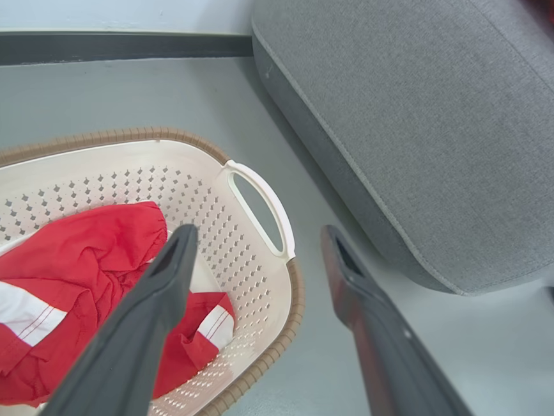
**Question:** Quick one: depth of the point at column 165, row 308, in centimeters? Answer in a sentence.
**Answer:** The depth of the point at column 165, row 308 is 8 cm.

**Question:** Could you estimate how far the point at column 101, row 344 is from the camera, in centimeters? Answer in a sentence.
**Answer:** In camera coordinates, the point at column 101, row 344 has a depth of 6 cm.

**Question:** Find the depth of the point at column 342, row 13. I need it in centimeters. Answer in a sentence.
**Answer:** The depth of the point at column 342, row 13 is 39 cm.

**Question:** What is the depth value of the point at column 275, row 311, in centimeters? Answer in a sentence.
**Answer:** The range from the camera to the point at column 275, row 311 is 28 cm.

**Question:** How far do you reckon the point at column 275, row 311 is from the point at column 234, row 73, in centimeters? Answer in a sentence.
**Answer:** Measured point to point, the point at column 275, row 311 and the point at column 234, row 73 are 49 cm apart.

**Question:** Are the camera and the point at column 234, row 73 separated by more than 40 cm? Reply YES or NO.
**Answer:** YES.

